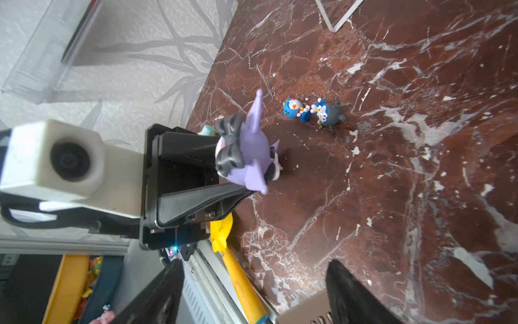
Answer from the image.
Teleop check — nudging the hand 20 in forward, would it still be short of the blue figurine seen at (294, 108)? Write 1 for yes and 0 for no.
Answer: 0
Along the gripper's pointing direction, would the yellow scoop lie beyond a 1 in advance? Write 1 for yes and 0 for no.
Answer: 1
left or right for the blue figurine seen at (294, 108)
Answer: From what I can see, right.
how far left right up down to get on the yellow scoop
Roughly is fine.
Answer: Correction is 0 in to the right and 7 in down.
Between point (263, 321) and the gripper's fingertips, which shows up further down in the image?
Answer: Point (263, 321) is further down in the image.
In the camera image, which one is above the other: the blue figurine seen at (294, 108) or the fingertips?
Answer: The blue figurine seen at (294, 108) appears above the fingertips in the camera image.
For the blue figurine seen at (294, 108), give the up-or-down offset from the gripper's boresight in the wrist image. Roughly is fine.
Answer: It's 1 in up.
